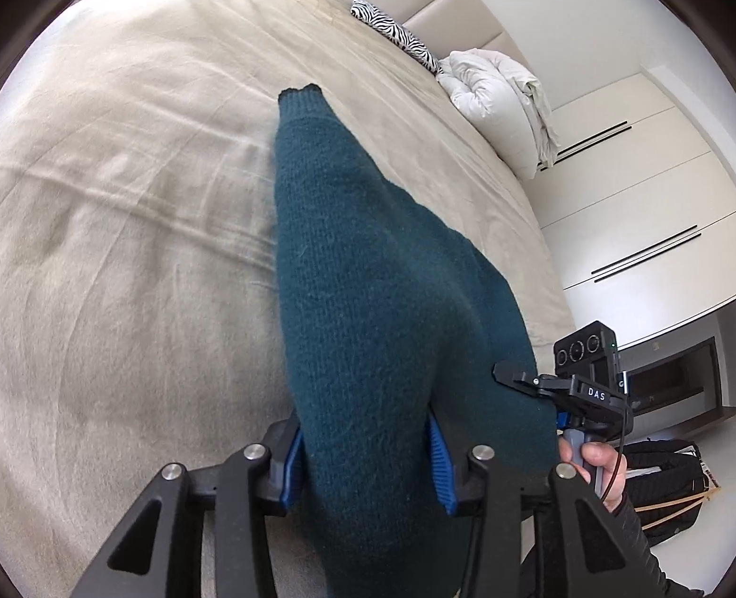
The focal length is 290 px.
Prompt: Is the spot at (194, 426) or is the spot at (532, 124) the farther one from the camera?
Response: spot at (532, 124)

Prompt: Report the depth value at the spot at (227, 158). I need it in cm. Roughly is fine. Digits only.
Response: 13

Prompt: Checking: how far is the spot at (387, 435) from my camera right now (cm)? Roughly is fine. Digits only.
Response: 8

